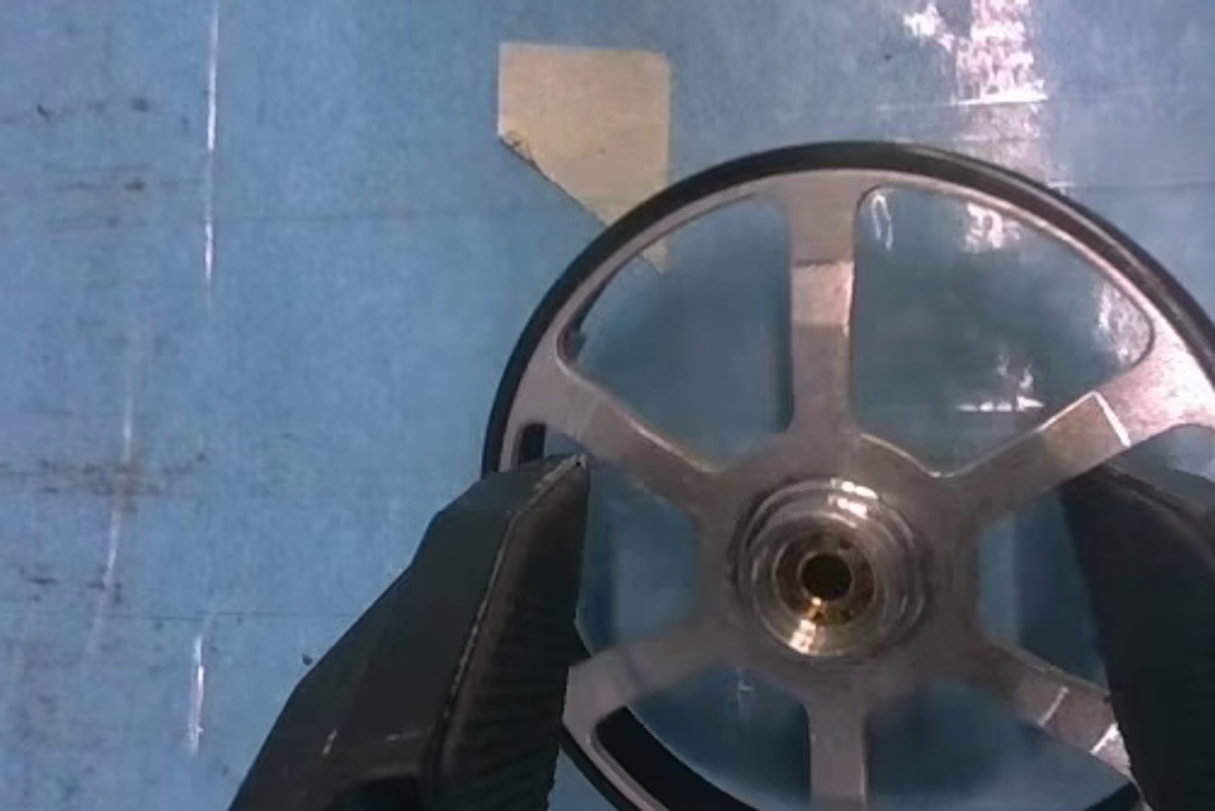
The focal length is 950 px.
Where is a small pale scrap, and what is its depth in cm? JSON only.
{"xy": [579, 110], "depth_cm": 12.8}
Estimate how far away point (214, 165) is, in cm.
13.9
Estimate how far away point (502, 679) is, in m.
0.072
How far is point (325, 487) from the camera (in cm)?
13.6
